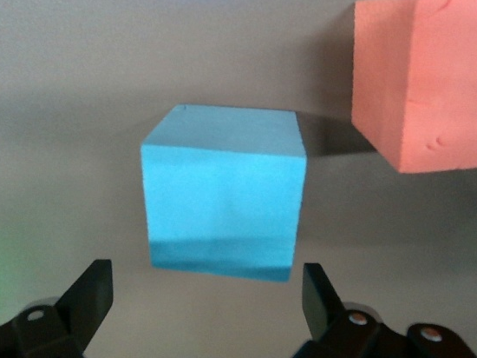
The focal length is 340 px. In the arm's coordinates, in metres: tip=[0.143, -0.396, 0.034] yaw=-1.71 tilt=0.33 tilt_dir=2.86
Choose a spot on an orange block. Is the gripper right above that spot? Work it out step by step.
Orange block: pixel (427, 103)
Where the gripper would land: (215, 224)
Error right in the picture ~ 0.078 m
Error up in the picture ~ 0.092 m
Picture right, in the arm's axes = (cos(yaw), sin(yaw)) = (cos(-1.71), sin(-1.71)) = (-0.139, -0.990)
Picture up, in the arm's axes = (-sin(yaw), cos(yaw)) = (0.990, -0.139)
Move = error right * picture right + error up * picture up = 0.078 * (-0.139, -0.990) + 0.092 * (0.990, -0.139) = (0.080, -0.090) m
Target = tip + move = (0.143, -0.396) + (0.080, -0.090) = (0.223, -0.486) m
Length of the move = sqrt(0.080**2 + (-0.090)**2) = 0.120 m
Lined up (within 0.02 m)? 0.120 >= 0.02, so no
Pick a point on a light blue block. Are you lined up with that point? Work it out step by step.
Light blue block: pixel (223, 169)
Where the gripper would land: (215, 224)
Error right in the picture ~ 0.010 m
Error up in the picture ~ 0.068 m
Picture right, in the arm's axes = (cos(yaw), sin(yaw)) = (cos(-1.71), sin(-1.71)) = (-0.139, -0.990)
Picture up, in the arm's axes = (-sin(yaw), cos(yaw)) = (0.990, -0.139)
Move = error right * picture right + error up * picture up = 0.010 * (-0.139, -0.990) + 0.068 * (0.990, -0.139) = (0.066, -0.019) m
Target = tip + move = (0.143, -0.396) + (0.066, -0.019) = (0.209, -0.415) m
Length of the move = sqrt(0.066**2 + (-0.019)**2) = 0.069 m
Lined up (within 0.02 m)? 0.069 >= 0.02, so no
